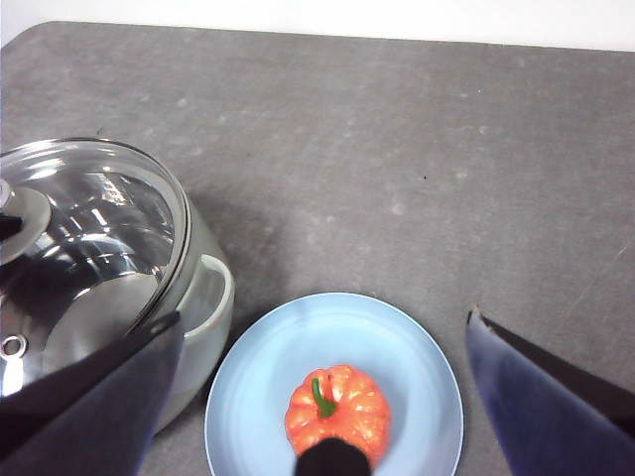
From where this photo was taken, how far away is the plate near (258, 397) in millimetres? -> 383 mm
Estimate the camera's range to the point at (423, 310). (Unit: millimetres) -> 416 mm
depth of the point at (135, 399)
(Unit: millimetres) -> 87 mm
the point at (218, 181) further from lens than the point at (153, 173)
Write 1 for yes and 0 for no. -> 1
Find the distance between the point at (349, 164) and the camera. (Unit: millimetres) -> 542 mm
